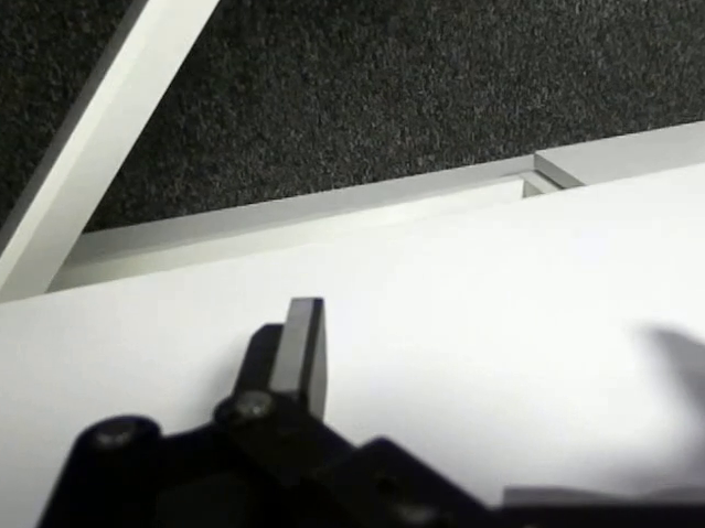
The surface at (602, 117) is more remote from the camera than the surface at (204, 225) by 13 centimeters.
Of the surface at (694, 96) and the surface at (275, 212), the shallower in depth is the surface at (275, 212).
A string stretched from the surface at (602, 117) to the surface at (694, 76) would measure 14 centimeters.
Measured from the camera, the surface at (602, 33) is 96 centimeters away.
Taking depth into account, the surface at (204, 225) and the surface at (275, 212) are 8 centimeters apart.
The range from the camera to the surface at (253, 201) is 95 centimeters.
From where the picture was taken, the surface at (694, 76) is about 101 centimeters away.
